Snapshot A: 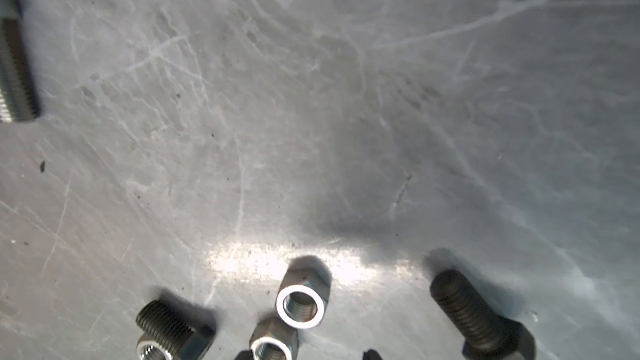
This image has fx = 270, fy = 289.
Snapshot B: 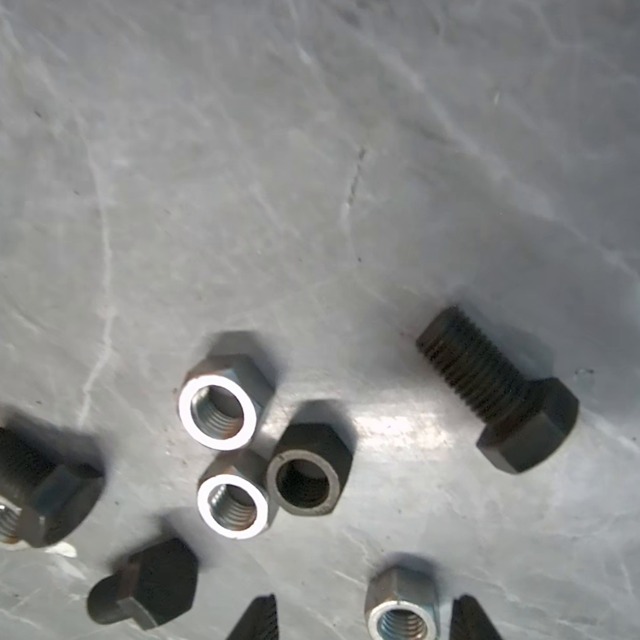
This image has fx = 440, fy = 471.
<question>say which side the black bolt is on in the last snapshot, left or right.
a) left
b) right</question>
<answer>b) right</answer>
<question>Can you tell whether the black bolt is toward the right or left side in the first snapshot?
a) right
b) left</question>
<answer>b) left</answer>
